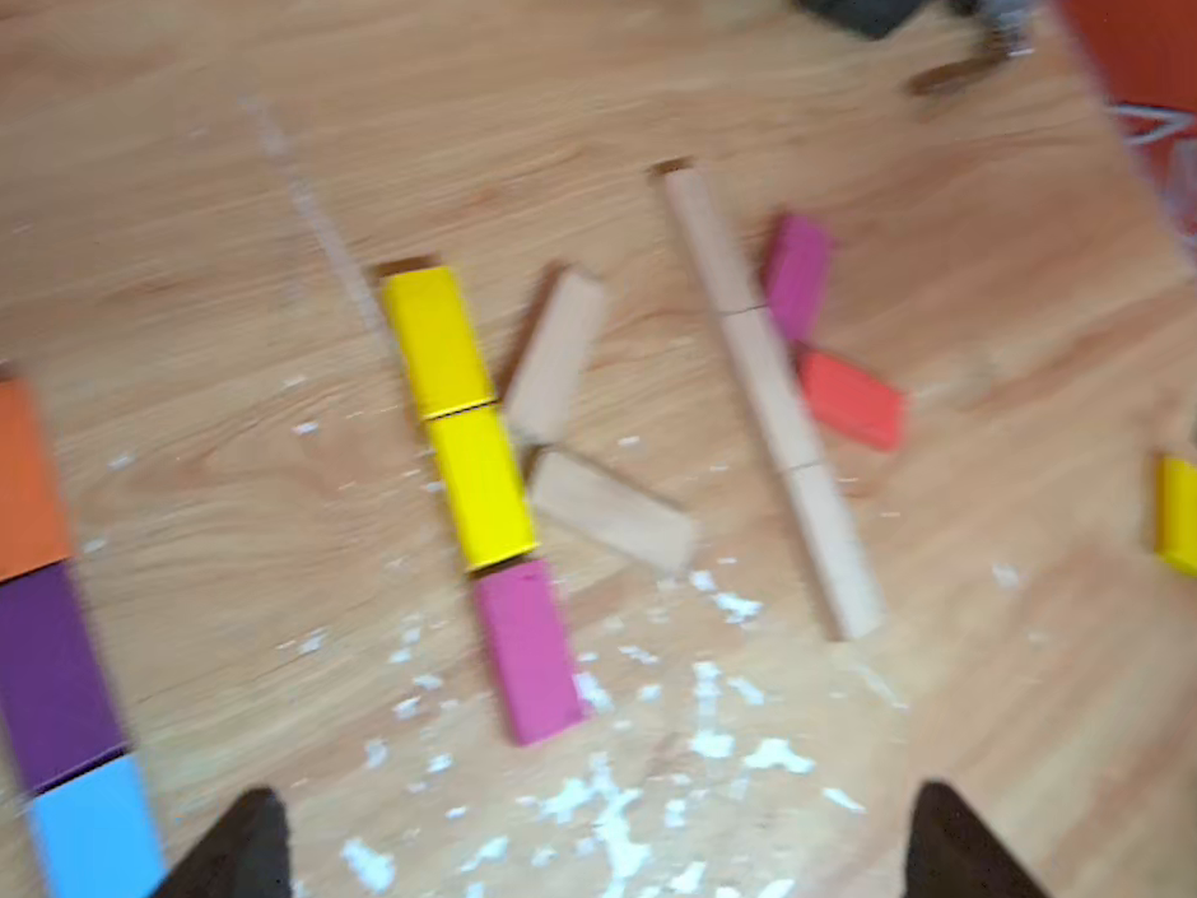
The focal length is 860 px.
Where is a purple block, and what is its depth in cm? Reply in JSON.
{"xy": [27, 615], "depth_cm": 27.3}
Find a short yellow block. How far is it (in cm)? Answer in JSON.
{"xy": [469, 436], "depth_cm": 34.9}
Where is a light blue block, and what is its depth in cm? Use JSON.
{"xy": [103, 865], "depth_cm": 26.0}
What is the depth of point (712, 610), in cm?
38.0
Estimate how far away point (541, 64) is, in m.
0.441
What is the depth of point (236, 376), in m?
0.334
